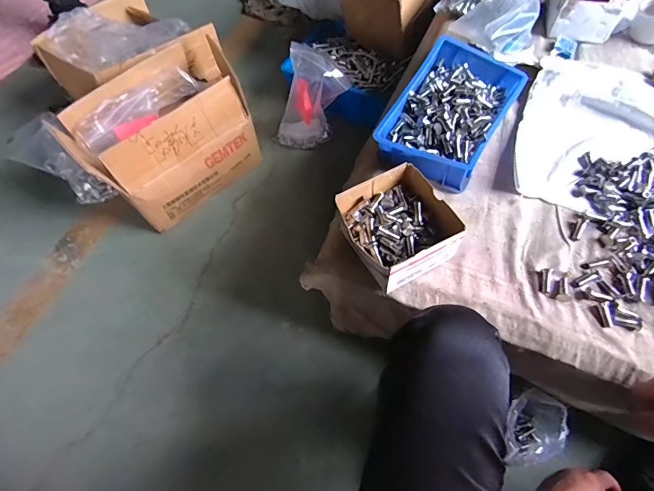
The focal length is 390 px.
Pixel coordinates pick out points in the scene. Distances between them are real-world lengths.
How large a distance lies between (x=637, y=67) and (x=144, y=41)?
1156 millimetres

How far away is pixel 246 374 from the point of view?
34.00 inches

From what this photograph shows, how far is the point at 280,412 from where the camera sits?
0.822 m

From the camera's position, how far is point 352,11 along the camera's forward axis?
1.057 metres

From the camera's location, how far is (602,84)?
71.8 cm

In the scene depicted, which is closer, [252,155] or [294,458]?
[294,458]

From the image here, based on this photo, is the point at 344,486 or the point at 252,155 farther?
the point at 252,155

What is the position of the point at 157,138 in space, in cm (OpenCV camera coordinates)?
(-37.0, -23.6, 89.5)

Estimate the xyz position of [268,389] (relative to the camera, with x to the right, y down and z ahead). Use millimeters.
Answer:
(-121, 306, 845)

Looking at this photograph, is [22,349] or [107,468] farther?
[22,349]

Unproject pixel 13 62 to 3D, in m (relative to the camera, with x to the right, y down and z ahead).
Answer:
(-1.102, -0.644, 1.470)

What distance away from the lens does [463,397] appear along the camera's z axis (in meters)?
0.395

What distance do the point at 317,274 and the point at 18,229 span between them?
1062 millimetres

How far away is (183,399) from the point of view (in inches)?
33.72

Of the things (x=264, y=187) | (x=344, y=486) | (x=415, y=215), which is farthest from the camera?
(x=264, y=187)

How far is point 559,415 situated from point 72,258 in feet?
3.813

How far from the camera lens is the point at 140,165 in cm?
89.9

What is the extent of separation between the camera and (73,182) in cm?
107.6

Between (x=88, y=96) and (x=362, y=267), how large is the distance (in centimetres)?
80.7

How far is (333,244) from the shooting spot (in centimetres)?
66.0

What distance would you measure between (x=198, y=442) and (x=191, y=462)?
38 mm

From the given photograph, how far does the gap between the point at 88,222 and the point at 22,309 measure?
264 mm

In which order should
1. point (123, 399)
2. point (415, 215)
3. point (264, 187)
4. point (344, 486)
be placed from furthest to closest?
point (264, 187)
point (123, 399)
point (344, 486)
point (415, 215)
